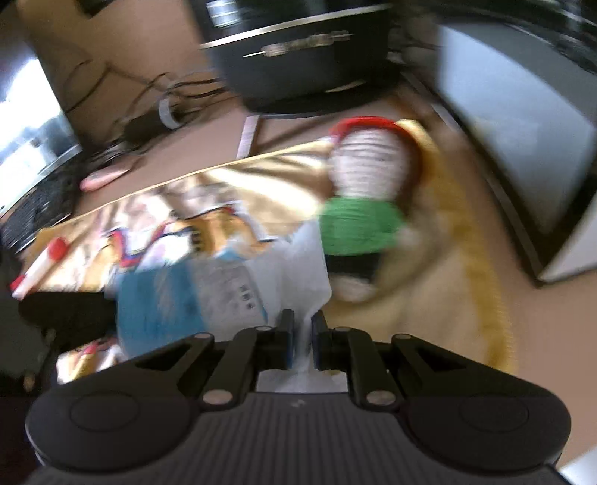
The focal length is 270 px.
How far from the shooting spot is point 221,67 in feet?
0.719

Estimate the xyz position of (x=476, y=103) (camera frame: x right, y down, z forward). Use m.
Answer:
(0.157, -0.128, 0.181)

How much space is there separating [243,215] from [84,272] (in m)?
0.233

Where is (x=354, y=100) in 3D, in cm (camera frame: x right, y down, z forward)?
(5.1, -13.2, 21.9)

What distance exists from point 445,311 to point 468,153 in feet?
0.536

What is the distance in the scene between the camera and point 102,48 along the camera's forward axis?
0.306 m

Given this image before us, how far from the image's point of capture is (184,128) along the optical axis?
41.4 centimetres

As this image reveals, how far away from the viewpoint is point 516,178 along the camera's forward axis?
0.490 feet

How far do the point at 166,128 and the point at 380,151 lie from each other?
1.368 ft

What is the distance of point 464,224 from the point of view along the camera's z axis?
7.17 inches

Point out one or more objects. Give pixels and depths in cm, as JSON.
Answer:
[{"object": "cloth", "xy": [447, 290], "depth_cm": 15.9}]

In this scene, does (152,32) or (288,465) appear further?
(152,32)

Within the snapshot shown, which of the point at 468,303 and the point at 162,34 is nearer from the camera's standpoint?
the point at 468,303

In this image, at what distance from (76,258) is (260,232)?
0.291 m

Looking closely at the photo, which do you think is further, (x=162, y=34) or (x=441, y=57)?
(x=162, y=34)

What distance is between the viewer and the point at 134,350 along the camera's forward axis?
133 millimetres

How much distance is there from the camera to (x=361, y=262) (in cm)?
16.2

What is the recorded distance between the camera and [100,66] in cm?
33.3
